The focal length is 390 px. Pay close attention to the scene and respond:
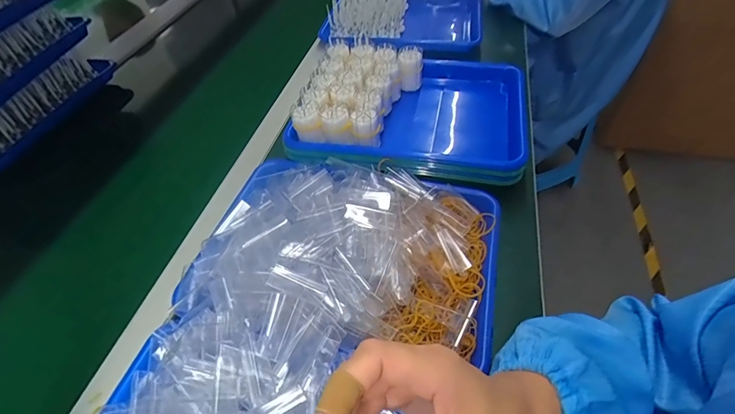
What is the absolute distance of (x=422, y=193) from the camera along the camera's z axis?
495 mm

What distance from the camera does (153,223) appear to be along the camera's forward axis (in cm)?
71.7

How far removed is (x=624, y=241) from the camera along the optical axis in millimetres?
1566

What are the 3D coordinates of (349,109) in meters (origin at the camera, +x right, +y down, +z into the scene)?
(-0.024, -0.132, 0.529)

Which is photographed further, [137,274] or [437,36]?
[437,36]

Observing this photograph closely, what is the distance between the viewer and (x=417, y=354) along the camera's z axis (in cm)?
20.4

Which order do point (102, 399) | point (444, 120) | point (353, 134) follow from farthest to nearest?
1. point (444, 120)
2. point (353, 134)
3. point (102, 399)

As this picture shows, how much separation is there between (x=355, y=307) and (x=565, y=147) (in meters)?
1.39

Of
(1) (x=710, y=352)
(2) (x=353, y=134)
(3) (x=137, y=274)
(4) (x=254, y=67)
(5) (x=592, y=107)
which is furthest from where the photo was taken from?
(5) (x=592, y=107)

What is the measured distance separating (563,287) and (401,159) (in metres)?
1.40

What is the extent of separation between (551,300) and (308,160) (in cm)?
143.8

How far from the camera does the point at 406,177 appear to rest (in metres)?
0.50

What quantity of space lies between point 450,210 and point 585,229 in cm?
134.7

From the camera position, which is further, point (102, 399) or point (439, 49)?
point (439, 49)

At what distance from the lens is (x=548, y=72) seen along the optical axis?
1.05m

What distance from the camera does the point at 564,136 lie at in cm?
120.1

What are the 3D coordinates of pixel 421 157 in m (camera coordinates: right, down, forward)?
(0.071, -0.064, 0.512)

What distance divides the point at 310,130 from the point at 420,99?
0.739 ft

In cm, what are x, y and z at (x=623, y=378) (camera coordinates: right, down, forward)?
(18.1, 12.1, 27.8)

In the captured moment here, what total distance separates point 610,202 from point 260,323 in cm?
160.0

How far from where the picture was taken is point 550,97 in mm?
1111

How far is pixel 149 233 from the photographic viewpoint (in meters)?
0.71

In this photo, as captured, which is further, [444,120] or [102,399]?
[444,120]
